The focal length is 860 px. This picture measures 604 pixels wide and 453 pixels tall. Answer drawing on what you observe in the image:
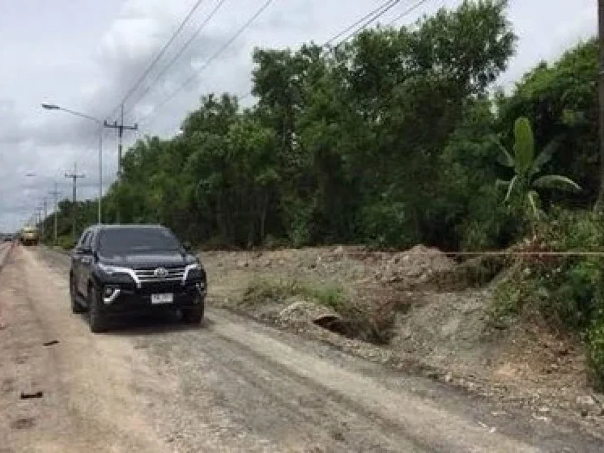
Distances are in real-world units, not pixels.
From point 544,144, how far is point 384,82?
502 centimetres

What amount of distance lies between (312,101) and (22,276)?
12.7 m

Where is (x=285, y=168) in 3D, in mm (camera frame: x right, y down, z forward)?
(-757, -2683, 40125)

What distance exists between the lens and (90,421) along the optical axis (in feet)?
26.2

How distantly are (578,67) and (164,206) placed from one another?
3649 centimetres

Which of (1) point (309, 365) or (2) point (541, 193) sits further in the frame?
(2) point (541, 193)

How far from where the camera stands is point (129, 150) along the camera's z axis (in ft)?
249

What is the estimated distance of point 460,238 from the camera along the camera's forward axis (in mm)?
24828

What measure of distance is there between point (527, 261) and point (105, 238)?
24.5ft

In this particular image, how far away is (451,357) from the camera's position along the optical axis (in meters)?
13.5

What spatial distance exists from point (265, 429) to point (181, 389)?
2.06 metres

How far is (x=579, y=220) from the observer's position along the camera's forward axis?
14.0 meters

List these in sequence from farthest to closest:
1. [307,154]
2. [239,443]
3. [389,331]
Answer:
[307,154] > [389,331] > [239,443]

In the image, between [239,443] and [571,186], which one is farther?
[571,186]

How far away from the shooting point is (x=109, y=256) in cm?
1489

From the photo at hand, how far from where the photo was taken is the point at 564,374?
11.5 metres

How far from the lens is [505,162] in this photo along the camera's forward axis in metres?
22.5

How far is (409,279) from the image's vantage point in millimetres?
19969

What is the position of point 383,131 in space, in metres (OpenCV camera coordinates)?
(2.40, -2.80, 25.44)

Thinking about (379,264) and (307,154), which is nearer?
(379,264)

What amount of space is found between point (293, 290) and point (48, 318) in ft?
16.2

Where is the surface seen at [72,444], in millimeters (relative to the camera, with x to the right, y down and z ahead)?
(-1933, 1834, 7238)

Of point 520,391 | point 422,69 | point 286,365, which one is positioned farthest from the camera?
point 422,69
